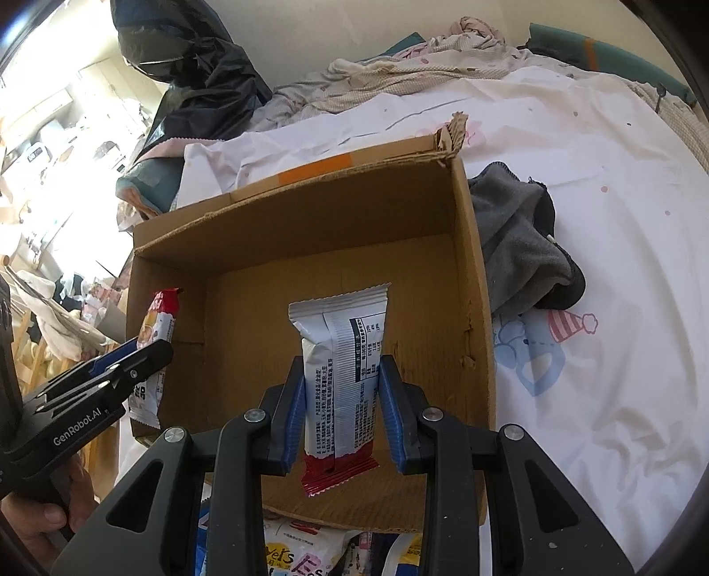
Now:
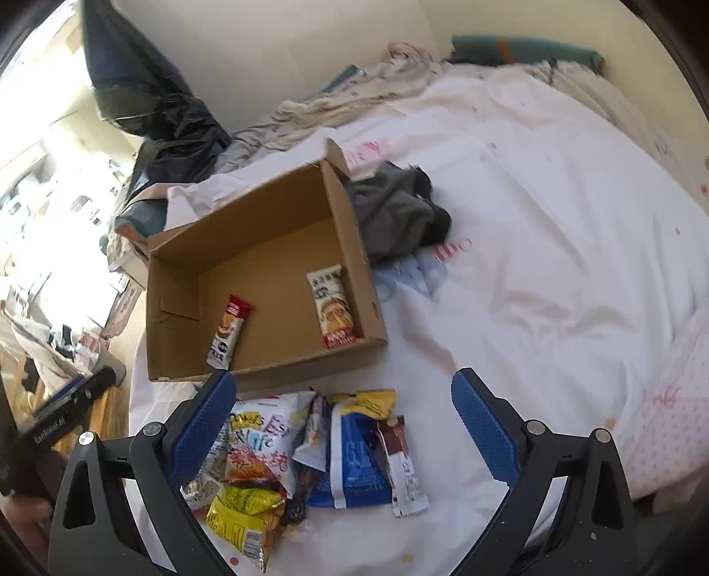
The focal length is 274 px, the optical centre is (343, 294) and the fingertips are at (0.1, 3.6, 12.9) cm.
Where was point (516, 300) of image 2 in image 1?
[624, 419]
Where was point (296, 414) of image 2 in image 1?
[338, 557]
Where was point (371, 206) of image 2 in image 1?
[484, 234]
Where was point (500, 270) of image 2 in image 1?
[619, 374]
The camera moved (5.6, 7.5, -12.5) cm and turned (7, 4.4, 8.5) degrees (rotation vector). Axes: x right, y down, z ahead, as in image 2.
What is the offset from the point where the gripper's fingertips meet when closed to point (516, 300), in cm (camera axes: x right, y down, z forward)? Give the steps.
Match in image 1: (624, 419)
Lens distortion: too large to triangulate
Depth ≈ 24.1 cm
Right of the camera ≈ 17.8 cm
Down from the camera ≈ 0.6 cm
Offset = (right, down, depth) − fingertips = (17.8, 0.6, 24.1) − (0.1, 3.6, 12.9) = (17.7, -3.0, 11.2) cm
Between the fingers? no
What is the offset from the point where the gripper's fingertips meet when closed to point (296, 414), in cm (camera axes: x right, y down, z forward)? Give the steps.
Match in image 1: (338, 557)
Lens distortion: too large to triangulate
Depth ≈ 21.9 cm
Right of the camera ≈ -4.1 cm
Down from the camera ≈ 10.3 cm
Offset = (right, down, depth) − fingertips = (-4.1, 10.3, 21.9) − (0.1, 3.6, 12.9) = (-4.2, 6.7, 9.0) cm
Between the fingers? no
